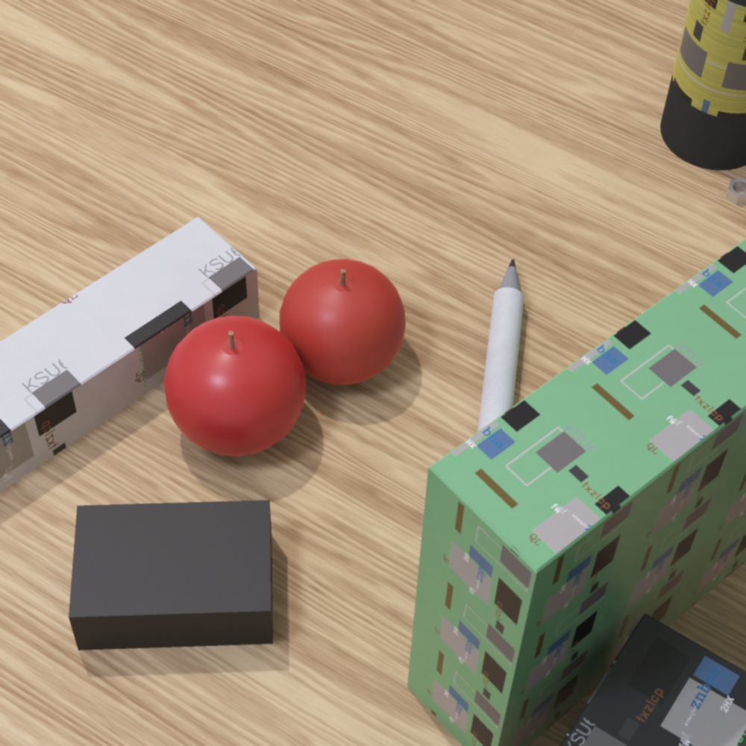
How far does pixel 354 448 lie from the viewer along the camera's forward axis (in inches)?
29.43

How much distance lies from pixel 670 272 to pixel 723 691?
0.280 metres

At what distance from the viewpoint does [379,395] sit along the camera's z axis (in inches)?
30.19

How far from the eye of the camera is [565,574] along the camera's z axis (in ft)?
1.744

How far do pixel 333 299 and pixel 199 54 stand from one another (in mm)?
250

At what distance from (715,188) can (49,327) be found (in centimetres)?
37.3

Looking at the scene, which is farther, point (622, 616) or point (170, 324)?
point (170, 324)

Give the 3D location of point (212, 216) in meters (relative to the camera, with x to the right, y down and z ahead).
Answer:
(-0.087, -0.084, 0.834)

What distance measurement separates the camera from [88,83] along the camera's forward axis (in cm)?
89.3

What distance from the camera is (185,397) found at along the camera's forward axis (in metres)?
0.705

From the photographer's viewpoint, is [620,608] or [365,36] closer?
[620,608]

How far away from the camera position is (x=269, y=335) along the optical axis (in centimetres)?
71.6

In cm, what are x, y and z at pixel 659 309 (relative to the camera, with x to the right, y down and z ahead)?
(10.7, -2.3, 57.5)

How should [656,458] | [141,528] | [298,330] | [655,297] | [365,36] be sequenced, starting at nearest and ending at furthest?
1. [656,458]
2. [141,528]
3. [298,330]
4. [655,297]
5. [365,36]

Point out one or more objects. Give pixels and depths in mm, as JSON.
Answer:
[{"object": "block", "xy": [172, 575], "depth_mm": 669}, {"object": "nut", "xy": [735, 195], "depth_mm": 844}]

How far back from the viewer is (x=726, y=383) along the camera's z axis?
555mm

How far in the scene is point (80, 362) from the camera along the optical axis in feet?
2.379

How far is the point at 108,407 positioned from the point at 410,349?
15.4 centimetres
